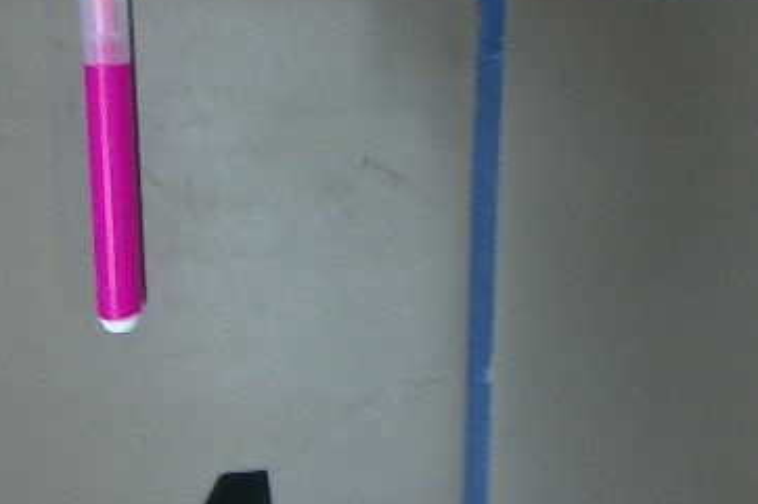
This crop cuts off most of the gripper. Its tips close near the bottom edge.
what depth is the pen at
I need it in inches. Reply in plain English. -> The camera is 13.2 inches from the pen.
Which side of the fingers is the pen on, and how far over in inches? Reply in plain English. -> That's 5.6 inches left.
